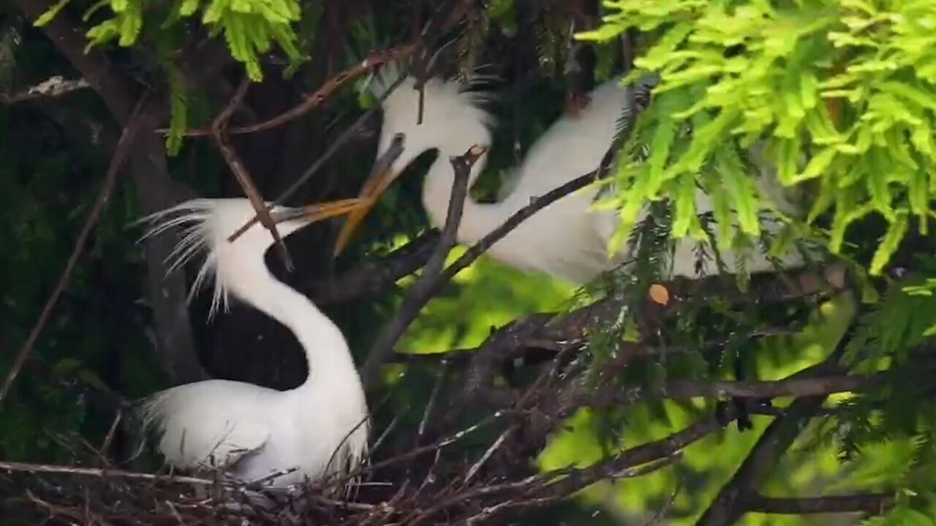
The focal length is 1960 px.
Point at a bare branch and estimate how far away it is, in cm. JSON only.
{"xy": [428, 272], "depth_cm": 161.7}
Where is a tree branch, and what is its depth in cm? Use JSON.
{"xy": [768, 450], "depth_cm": 177.2}
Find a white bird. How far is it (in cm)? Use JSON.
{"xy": [541, 172], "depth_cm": 175.6}
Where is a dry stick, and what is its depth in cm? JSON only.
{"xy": [319, 93], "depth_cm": 140.8}
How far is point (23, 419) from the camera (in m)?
1.608
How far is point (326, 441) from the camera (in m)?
1.609
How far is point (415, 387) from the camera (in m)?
1.892
